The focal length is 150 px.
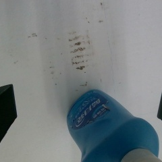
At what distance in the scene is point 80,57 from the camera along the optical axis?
0.277 m

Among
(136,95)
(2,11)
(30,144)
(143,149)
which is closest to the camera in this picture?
(143,149)

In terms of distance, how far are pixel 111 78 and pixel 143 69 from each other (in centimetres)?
7.0

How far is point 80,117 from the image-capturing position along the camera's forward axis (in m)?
0.218

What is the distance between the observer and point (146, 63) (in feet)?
0.994

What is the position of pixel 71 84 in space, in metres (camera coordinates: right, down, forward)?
(-0.018, 0.007, 0.280)

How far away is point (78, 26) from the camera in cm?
27.0

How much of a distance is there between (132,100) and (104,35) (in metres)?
0.143

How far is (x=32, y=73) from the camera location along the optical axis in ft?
0.866

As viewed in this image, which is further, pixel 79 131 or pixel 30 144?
pixel 30 144

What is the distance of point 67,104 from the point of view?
0.926 ft

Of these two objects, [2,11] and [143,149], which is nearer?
[143,149]

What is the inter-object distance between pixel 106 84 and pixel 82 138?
136 mm

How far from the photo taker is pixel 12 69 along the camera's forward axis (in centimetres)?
25.6

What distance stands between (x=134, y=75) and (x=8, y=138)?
274mm

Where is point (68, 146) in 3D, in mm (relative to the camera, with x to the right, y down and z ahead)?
(-25, 130, 292)

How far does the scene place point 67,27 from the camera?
267 mm
